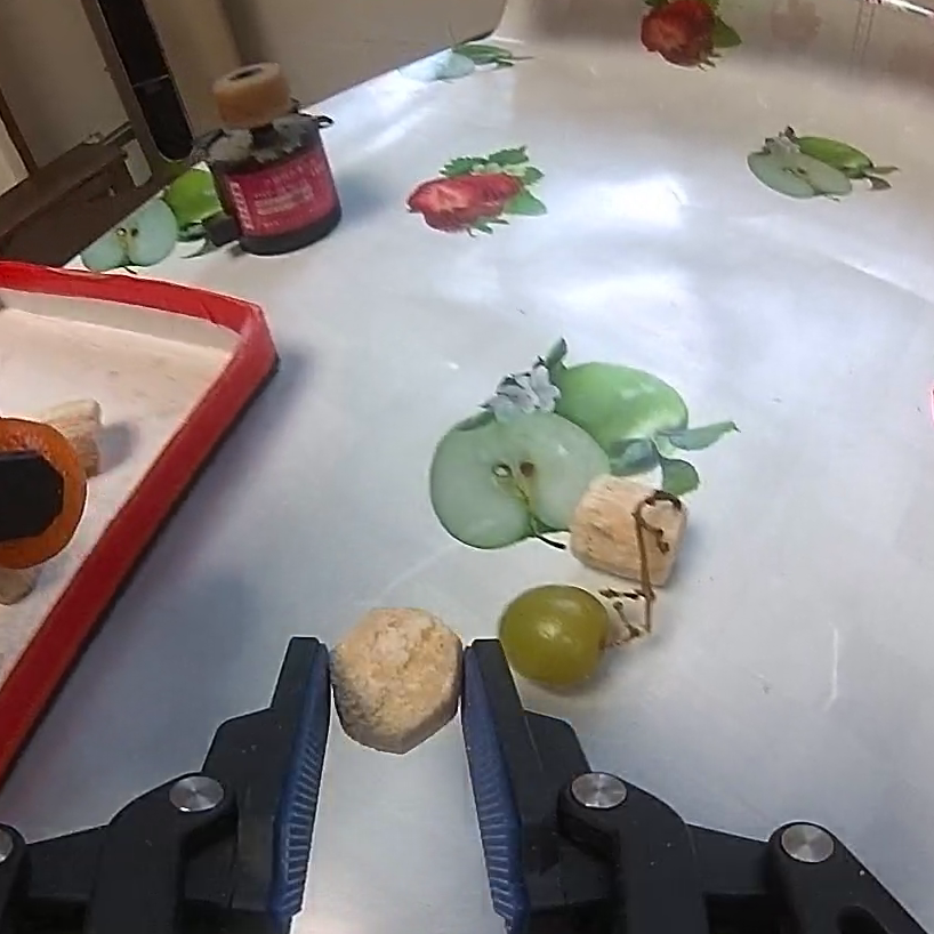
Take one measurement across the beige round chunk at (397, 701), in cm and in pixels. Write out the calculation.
Real span ≈ 2.6 cm
Edge pixels: (397, 608), (397, 754)
Span in pixels = 754 - 608 = 146 px
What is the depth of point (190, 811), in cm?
7.5
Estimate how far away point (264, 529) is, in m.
0.230
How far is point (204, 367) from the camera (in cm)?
28.0
